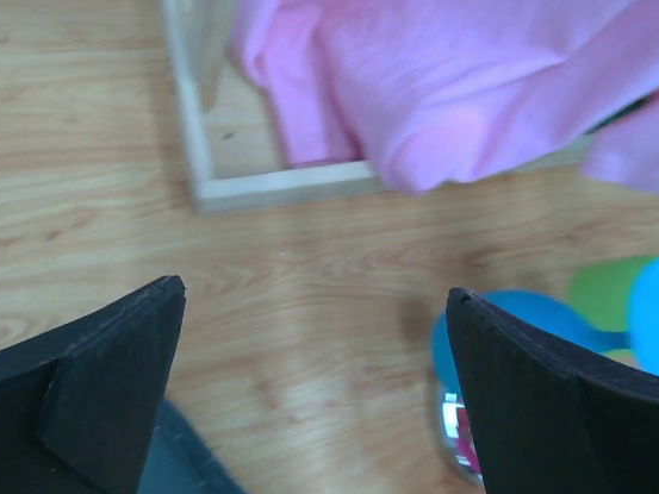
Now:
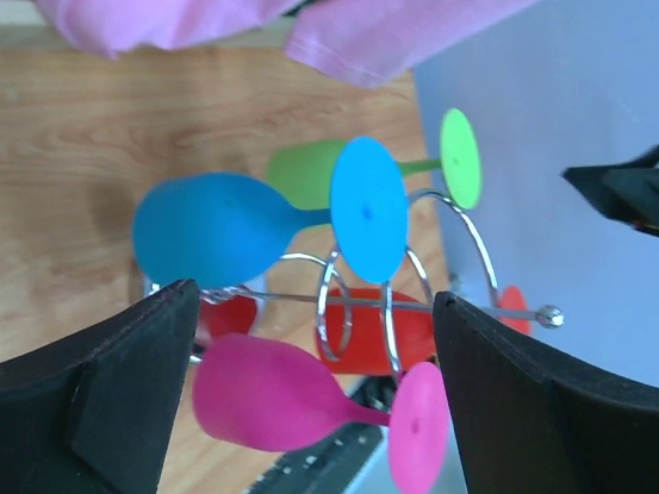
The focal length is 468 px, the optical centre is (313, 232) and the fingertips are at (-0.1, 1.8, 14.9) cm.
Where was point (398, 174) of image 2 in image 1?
out of view
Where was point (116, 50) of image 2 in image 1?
[423, 189]
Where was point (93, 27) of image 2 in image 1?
[408, 174]
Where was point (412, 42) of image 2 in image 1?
out of view
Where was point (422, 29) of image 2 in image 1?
out of view
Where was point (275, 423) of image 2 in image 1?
out of view
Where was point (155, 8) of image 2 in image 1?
[456, 152]
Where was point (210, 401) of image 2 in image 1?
out of view
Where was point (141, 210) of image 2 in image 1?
[438, 322]
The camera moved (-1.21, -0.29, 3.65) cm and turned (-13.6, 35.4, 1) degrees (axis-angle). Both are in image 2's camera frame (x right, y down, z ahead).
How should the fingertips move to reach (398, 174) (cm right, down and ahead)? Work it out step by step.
In image 1: out of view, so can't triangulate
Estimated depth ≈ 26.6 cm
Right of the camera = (x - centre x) × depth / focal length = (398 - 313) × 26.6 / 468 = 4.8 cm
Down from the camera = (y - centre y) × depth / focal length = (174 - 232) × 26.6 / 468 = -3.3 cm
From the fingertips = (right, down, depth) - fingertips = (4.8, -3.3, 26.6) - (-0.1, 1.8, 14.9) = (4.9, -5.1, 11.7) cm
Would closing now pinch that exact spot? no
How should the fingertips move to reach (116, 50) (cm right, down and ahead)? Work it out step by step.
In image 1: (423, 189)
Lens distortion: small, but the parallax is too slight for a reliable depth
Estimated depth ≈ 30.3 cm
Right of the camera ≈ -13.0 cm
Down from the camera ≈ -12.0 cm
From the fingertips = (right, down, depth) - fingertips = (-13.0, -12.0, 30.3) - (-0.1, 1.8, 14.9) = (-12.9, -13.8, 15.4) cm
Would closing now pinch that exact spot? no
